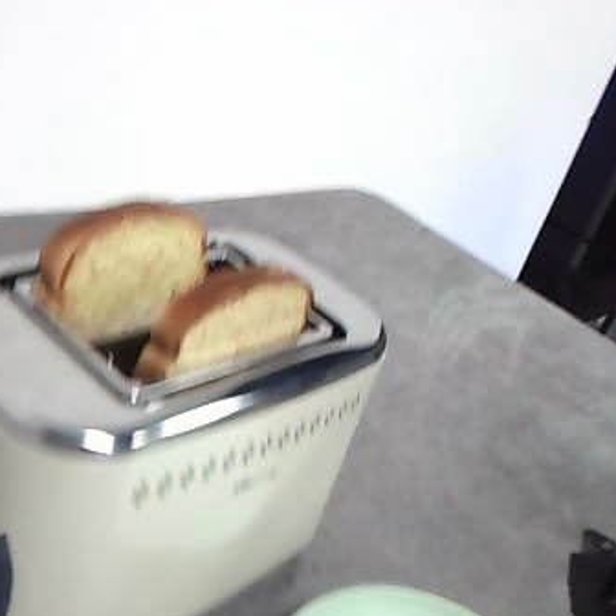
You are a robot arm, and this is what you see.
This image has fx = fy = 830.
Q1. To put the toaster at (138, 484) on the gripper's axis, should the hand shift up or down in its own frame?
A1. Down

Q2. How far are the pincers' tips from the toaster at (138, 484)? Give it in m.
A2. Approximately 0.255 meters

